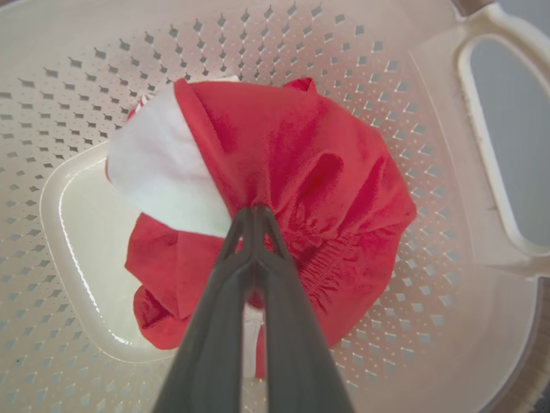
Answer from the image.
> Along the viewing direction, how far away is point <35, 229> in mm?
190 mm
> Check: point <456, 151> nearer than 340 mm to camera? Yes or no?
yes
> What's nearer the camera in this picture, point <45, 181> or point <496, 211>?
point <496, 211>
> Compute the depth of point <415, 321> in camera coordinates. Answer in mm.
189 mm
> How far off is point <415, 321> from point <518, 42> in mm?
162 mm
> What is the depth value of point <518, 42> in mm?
120 mm
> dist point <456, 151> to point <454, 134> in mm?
10 mm
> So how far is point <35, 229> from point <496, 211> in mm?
290 mm
